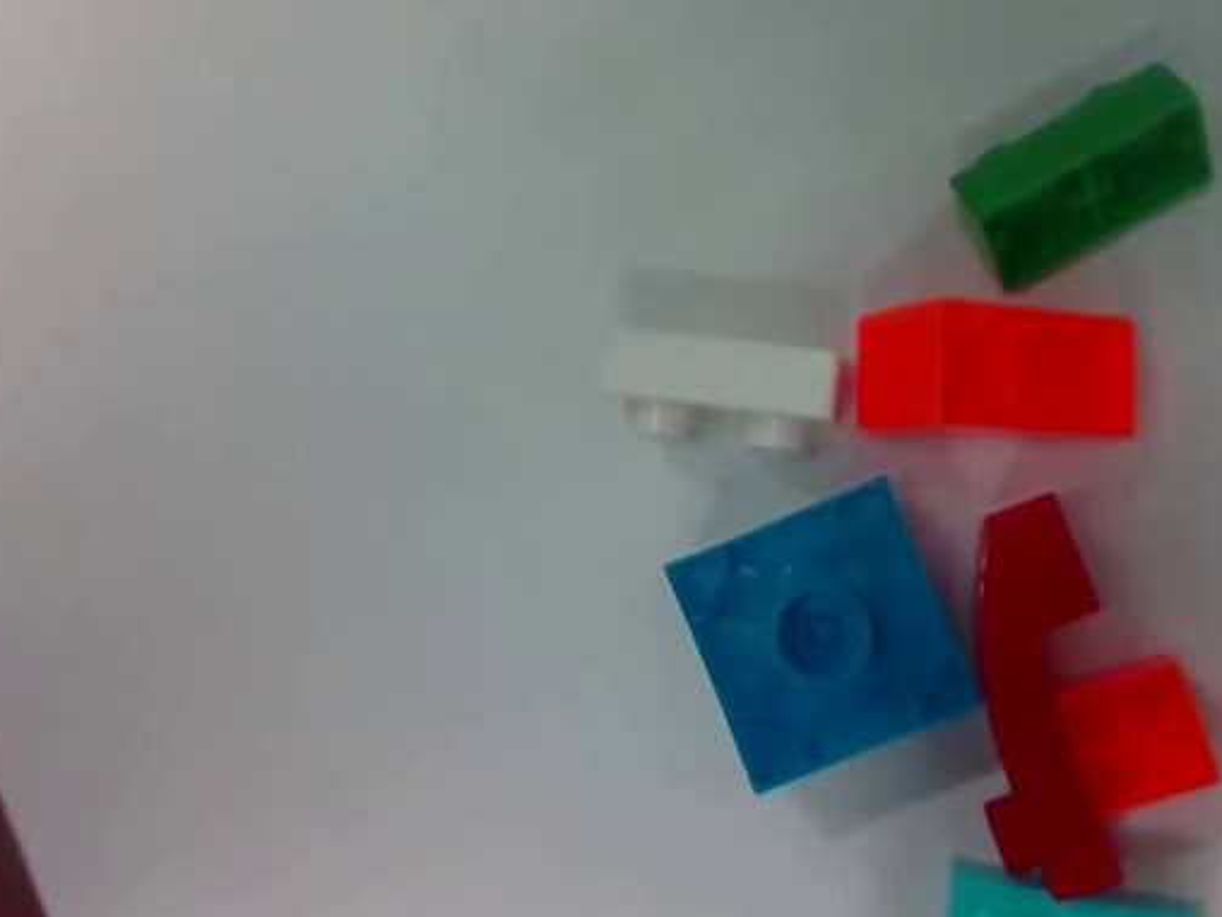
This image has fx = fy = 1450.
What's the end-to-end length of the green block at (1047,196)?
A) 3.2 centimetres
B) 2.0 centimetres
C) 1.3 centimetres
A) 3.2 centimetres
Along the viewing direction, how far away is the green block at (1047,196)?
A) 8.6 centimetres
B) 5.8 centimetres
C) 12.8 centimetres
D) 19.1 centimetres
D) 19.1 centimetres
open gripper how much for the green block at (1047,196)?
1.8 centimetres
Tell me how far it is between the green block at (1047,196) and the small bright red block at (1131,720).
A) 6.8 centimetres
B) 10.8 centimetres
A) 6.8 centimetres
Would you mind estimating how wide the small bright red block at (1131,720) is?
1.6 centimetres
Give me the depth of the small bright red block at (1131,720).
A) 31.6 centimetres
B) 18.5 centimetres
B) 18.5 centimetres
